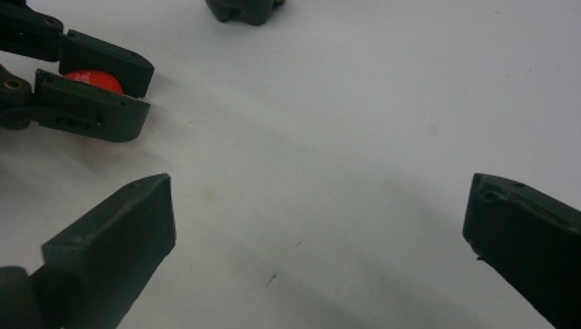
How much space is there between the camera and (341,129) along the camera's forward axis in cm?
16.2

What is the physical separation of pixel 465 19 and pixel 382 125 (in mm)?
117

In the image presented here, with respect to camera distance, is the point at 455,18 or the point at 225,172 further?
the point at 455,18

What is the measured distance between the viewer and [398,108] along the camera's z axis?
0.549ft

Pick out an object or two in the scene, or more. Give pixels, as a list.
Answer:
- cap (92, 81)

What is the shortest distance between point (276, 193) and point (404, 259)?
64mm

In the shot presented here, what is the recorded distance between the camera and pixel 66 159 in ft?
0.521

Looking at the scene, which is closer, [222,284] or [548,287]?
[548,287]

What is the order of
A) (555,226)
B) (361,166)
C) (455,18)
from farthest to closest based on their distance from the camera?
(455,18), (361,166), (555,226)

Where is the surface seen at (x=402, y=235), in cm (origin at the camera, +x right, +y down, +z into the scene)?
(4.9, 3.1, 13.1)

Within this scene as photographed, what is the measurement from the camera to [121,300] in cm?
6.4

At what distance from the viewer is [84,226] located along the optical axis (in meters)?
0.062

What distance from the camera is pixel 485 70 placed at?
7.13 inches

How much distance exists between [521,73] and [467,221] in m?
0.150

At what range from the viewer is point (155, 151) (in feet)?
0.523

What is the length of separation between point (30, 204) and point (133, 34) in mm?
133

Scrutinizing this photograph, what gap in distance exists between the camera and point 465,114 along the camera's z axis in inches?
6.45

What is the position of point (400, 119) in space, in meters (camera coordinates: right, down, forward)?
(0.061, -0.024, 0.164)
